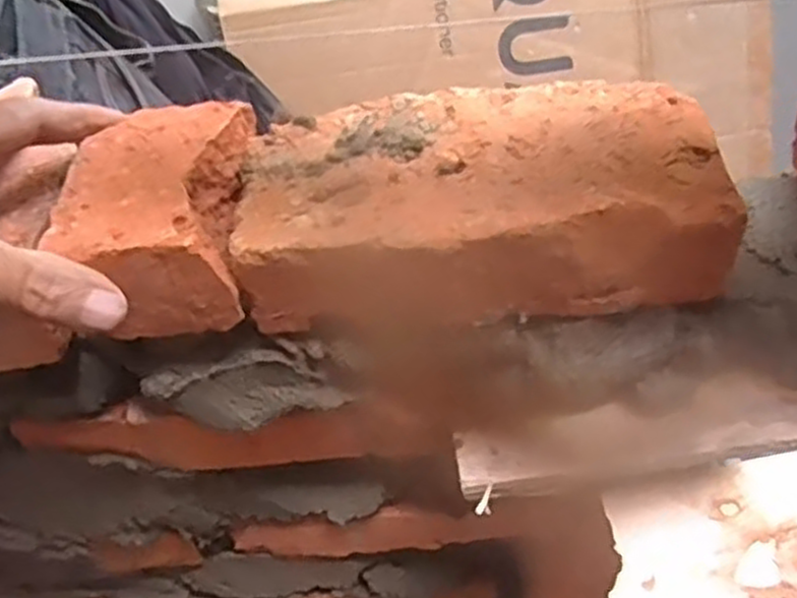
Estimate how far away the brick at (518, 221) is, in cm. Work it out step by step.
Endpoints: (227, 241), (744, 201)
True span ~ 22.0 cm
Apparent span = sqrt((744 - 227)**2 + (241 - 201)**2) = 519 px
Focal length ~ 780 px
Distance from the camera = focal length * true span / apparent span = 780 * 22.0 / 519 = 33.1 cm
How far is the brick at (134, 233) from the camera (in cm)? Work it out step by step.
Endpoints: (147, 109), (147, 338)
True span ~ 9.5 cm
Apparent span = 338 - 109 = 229 px
Distance from the camera = focal length * true span / apparent span = 780 * 9.5 / 229 = 32.4 cm
